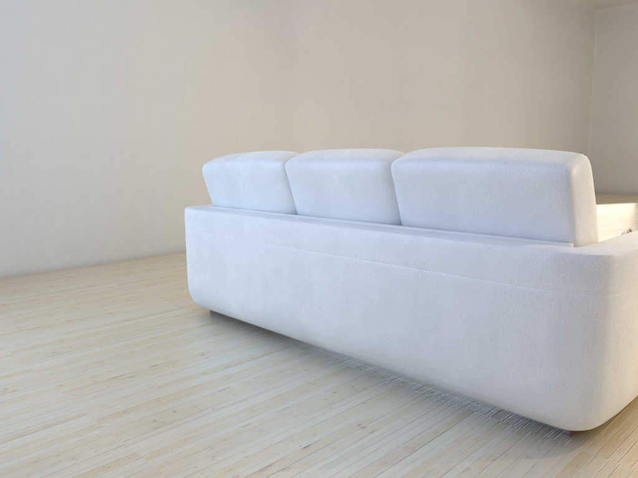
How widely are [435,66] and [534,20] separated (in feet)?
9.92

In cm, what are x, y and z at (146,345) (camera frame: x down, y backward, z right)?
(48, -248, -78)

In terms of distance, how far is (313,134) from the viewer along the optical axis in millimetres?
5864

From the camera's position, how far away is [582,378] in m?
1.51

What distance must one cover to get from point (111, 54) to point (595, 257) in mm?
3953

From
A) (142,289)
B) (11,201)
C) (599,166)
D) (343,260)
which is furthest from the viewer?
(599,166)

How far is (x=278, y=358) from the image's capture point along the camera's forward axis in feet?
7.55

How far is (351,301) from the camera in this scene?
2.07m

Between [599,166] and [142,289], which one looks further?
[599,166]

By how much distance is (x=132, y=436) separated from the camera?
167 centimetres

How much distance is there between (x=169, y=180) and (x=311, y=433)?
3.48m

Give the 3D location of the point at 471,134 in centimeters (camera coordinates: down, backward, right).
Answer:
(-152, -807, 222)

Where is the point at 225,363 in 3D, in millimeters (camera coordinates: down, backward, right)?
(508, -2248, -379)

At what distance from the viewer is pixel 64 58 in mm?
4044

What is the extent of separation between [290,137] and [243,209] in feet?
10.0

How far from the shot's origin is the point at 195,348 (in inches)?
95.8

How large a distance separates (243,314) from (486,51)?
274 inches

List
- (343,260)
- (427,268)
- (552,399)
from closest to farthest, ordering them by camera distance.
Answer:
(552,399) → (427,268) → (343,260)

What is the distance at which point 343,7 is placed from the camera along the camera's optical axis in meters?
5.99

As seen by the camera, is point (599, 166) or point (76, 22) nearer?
point (76, 22)

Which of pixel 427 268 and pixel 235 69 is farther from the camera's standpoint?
pixel 235 69

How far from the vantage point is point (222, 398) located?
6.33ft

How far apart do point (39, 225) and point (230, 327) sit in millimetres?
2141
